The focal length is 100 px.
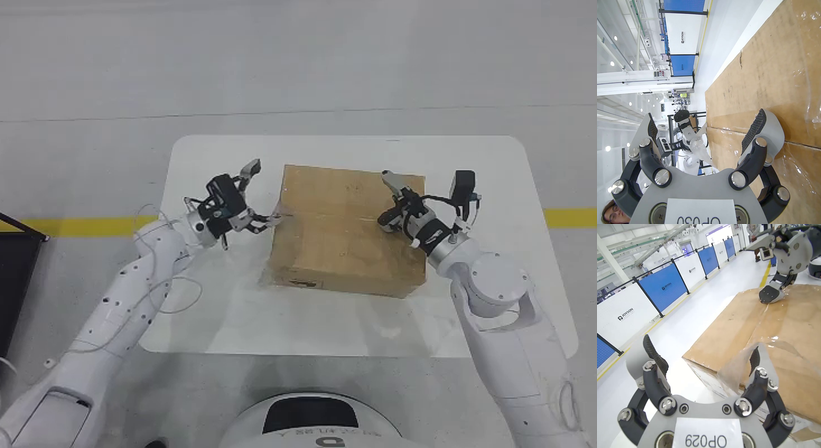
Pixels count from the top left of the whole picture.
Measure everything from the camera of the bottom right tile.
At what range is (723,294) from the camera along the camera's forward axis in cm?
257.5

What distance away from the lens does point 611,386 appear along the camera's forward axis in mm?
1424

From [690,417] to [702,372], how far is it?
0.142 metres

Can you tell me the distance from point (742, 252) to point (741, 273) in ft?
16.108

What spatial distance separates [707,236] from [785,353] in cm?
888.3

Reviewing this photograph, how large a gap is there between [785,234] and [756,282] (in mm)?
2655

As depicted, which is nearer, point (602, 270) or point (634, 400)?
point (634, 400)

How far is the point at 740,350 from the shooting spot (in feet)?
0.577

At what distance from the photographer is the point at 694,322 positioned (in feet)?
6.715

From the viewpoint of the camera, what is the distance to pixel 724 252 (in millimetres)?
5288

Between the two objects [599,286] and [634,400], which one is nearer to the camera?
[634,400]

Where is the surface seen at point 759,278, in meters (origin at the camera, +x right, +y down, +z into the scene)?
(1.229, -1.413, 2.508)

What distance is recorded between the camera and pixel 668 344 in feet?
5.863

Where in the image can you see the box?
(795,342)

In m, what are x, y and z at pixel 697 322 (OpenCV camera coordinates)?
(-0.223, -0.273, 2.004)

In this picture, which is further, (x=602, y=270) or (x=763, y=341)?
(x=602, y=270)

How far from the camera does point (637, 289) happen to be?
2.380m

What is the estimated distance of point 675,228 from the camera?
6198 millimetres
